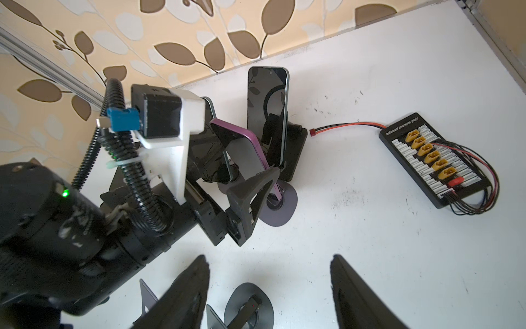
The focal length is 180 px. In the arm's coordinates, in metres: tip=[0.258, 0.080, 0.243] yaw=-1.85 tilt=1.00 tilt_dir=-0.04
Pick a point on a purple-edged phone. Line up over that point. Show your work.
Purple-edged phone: pixel (238, 139)
Spot straight below the gripper: (318, 267)
Gap right in the image ≈ -0.051 m
Gap up in the image ≈ 0.113 m
Image right, in the arm's axes = (cos(yaw), sin(yaw)) = (cos(-1.85), sin(-1.85)) = (-0.276, -0.961)
Image up, in the arm's axes = (-sin(yaw), cos(yaw)) = (0.961, -0.276)
Move = gap right * image right + gap up * image up = -0.051 * (-0.276, -0.961) + 0.113 * (0.961, -0.276) = (0.123, 0.018) m
Target = tip + move = (0.258, 0.080) + (0.123, 0.018) = (0.381, 0.098) m
Length of the move = sqrt(0.123^2 + 0.018^2) = 0.124 m
Lined up before moving (within 0.02 m)? 0.124 >= 0.02, so no
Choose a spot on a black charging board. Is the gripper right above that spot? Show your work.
Black charging board: pixel (422, 174)
Spot straight below the gripper: (318, 267)
Gap right in the image ≈ 0.170 m
Gap up in the image ≈ 0.118 m
Image right, in the arm's axes = (cos(yaw), sin(yaw)) = (cos(-1.85), sin(-1.85)) = (-0.276, -0.961)
Image up, in the arm's axes = (-sin(yaw), cos(yaw)) = (0.961, -0.276)
Move = gap right * image right + gap up * image up = 0.170 * (-0.276, -0.961) + 0.118 * (0.961, -0.276) = (0.066, -0.196) m
Target = tip + move = (0.258, 0.080) + (0.066, -0.196) = (0.324, -0.116) m
Length of the move = sqrt(0.066^2 + (-0.196)^2) = 0.207 m
Lined up (within 0.02 m)? 0.207 >= 0.02, so no
